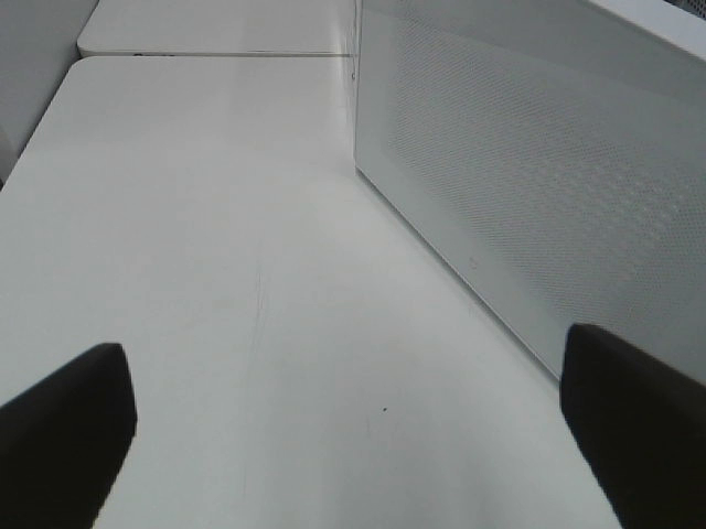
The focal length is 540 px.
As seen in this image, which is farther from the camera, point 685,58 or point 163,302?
point 163,302

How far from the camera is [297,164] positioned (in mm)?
563

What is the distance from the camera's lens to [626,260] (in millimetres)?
301

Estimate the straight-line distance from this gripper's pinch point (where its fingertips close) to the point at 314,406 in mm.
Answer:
275

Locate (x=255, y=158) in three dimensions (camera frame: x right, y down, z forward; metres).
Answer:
(-0.100, -0.086, 0.569)

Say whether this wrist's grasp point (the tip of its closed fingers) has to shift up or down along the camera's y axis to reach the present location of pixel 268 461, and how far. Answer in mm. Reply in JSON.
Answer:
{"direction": "down", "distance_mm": 111}

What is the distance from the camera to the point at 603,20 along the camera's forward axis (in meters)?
0.261

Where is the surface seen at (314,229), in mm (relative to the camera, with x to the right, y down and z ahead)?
(-33, -10, 499)

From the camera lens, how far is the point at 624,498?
10.0 centimetres

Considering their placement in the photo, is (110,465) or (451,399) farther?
(451,399)

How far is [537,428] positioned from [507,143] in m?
0.193

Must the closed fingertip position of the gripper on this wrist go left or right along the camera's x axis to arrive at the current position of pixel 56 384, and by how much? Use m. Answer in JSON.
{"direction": "left", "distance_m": 0.052}

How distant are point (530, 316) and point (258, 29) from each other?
22.36 inches

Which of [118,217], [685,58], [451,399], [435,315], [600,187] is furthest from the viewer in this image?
[118,217]

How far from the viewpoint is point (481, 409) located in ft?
1.251

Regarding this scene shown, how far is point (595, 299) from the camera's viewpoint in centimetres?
33.2

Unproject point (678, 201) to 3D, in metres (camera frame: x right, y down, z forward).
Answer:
(0.156, -0.019, 0.261)

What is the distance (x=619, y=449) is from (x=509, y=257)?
299 millimetres

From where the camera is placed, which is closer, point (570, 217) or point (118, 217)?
point (570, 217)

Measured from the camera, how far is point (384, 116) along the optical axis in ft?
1.525

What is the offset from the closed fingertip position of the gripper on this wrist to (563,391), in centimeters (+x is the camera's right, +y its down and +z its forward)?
(4.7, 0.2, 0.2)

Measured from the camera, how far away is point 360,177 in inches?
21.69

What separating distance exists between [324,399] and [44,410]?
309mm

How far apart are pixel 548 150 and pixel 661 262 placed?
0.283 feet

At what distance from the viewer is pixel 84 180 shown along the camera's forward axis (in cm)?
54.1

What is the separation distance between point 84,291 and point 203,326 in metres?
0.107

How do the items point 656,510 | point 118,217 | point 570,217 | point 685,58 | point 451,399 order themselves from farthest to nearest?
1. point 118,217
2. point 451,399
3. point 570,217
4. point 685,58
5. point 656,510
